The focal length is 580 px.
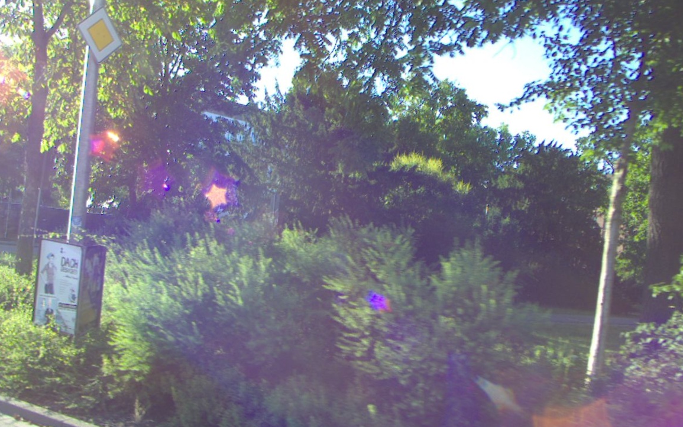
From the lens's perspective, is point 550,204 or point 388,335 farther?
point 550,204

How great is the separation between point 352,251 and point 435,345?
285 centimetres

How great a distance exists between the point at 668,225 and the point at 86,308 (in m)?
10.8

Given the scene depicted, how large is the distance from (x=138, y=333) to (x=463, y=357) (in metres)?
2.51

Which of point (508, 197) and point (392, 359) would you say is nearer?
point (392, 359)

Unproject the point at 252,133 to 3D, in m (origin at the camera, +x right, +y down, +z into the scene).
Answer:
(-3.87, -3.31, 25.07)

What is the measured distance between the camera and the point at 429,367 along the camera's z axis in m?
3.63

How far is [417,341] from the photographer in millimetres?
3672

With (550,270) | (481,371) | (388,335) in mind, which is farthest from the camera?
(550,270)

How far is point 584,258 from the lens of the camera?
36.4m

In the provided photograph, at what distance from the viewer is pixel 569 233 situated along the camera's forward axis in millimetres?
37167

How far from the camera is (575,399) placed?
14.5ft

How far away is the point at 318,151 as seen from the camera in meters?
26.6

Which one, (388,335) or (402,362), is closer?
(402,362)

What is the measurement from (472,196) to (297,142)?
1442 centimetres

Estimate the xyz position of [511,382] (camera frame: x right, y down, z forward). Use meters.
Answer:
(1.07, 1.04, 3.82)

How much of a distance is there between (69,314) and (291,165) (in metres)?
17.9

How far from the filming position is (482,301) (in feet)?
12.6

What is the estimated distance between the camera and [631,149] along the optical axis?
6.07 meters

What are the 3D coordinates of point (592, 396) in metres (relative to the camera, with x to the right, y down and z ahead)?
(2.06, 1.46, 5.02)

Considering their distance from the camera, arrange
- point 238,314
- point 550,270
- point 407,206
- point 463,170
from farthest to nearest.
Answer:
point 463,170
point 550,270
point 407,206
point 238,314

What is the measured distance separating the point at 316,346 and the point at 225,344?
956mm

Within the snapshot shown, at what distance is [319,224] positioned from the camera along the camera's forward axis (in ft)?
76.5
